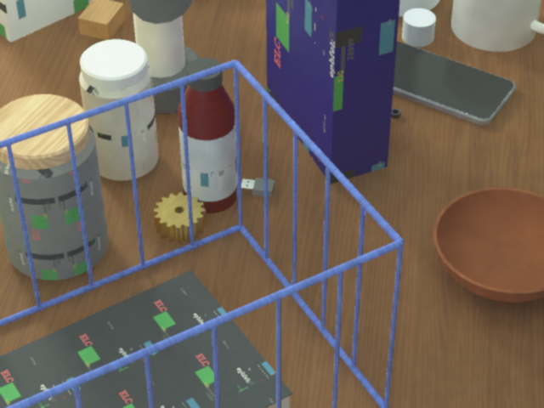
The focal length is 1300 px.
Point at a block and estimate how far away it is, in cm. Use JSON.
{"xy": [101, 19], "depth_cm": 135.2}
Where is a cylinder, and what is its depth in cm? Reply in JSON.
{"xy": [418, 27], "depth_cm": 133.2}
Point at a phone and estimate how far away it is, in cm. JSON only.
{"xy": [450, 85], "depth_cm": 128.8}
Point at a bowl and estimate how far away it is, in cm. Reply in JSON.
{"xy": [494, 242], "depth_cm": 113.3}
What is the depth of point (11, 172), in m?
1.024
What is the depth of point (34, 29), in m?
1.368
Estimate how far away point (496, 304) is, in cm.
108.5
